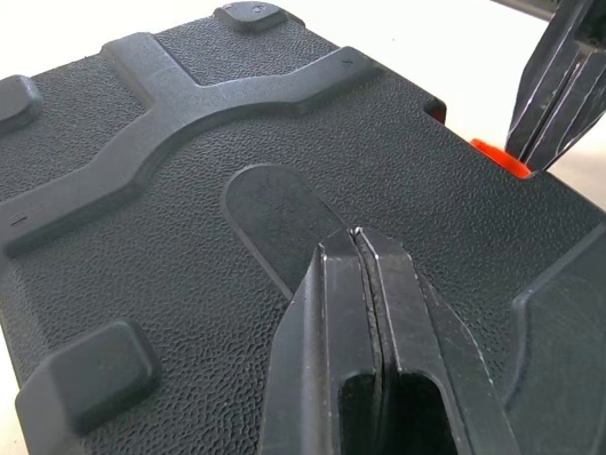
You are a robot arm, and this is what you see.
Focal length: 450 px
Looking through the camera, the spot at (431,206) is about 128 mm away.
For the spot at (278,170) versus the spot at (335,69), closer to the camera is the spot at (278,170).
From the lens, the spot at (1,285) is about 121 mm away.
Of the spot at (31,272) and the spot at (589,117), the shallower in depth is the spot at (31,272).
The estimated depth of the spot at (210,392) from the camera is 99 mm.
